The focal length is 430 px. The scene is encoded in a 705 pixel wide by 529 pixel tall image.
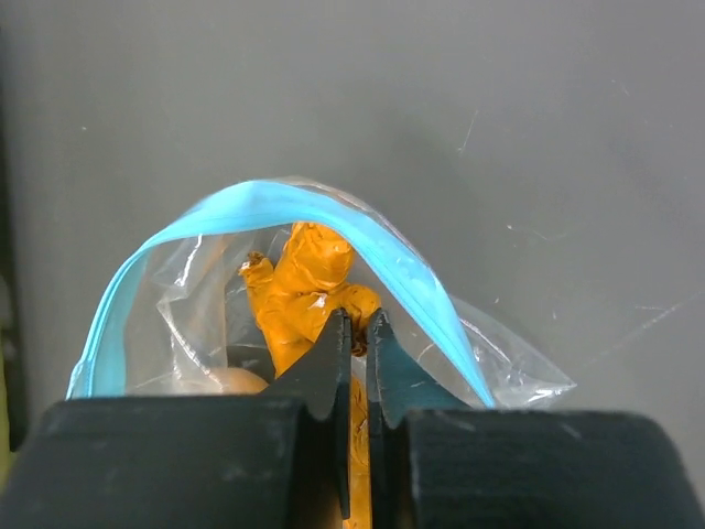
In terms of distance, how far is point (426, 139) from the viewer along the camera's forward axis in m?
0.206

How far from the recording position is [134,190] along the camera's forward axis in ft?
0.748

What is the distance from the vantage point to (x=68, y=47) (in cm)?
23.6

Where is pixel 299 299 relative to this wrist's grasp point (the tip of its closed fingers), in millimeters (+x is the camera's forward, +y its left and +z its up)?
(7, 22, 7)

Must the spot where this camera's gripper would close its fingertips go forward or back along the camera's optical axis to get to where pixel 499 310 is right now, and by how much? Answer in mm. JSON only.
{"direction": "forward", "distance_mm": 50}

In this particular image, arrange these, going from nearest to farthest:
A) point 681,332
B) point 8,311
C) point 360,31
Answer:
point 681,332 → point 360,31 → point 8,311

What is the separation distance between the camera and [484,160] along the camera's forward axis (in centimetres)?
20.2

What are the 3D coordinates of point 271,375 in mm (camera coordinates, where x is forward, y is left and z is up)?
(210, 42, -54)

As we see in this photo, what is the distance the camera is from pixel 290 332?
15.9cm

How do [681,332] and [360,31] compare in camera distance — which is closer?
[681,332]

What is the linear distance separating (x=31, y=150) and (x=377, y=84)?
0.196 meters

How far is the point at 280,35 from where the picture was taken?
21.8cm

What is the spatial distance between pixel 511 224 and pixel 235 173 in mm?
139

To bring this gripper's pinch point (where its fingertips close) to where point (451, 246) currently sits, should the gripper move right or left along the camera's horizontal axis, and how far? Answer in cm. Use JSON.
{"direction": "right", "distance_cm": 4.3}

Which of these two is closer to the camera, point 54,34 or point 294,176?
point 294,176

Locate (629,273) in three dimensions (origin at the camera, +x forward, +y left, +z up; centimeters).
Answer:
(19.2, -12.2, -0.4)

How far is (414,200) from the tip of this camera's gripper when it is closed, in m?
0.080

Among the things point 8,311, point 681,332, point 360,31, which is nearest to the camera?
point 681,332

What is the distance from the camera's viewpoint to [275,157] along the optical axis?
0.217 m

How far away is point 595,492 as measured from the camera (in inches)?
1.16

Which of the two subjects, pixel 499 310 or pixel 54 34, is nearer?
pixel 499 310

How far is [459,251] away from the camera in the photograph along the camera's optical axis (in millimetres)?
203

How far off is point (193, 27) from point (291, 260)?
0.158 meters

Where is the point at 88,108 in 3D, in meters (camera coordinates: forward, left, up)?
(0.233, 0.148, 0.086)

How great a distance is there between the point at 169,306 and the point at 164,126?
9.6 centimetres

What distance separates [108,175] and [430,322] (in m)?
0.198

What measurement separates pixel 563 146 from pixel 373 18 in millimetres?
111
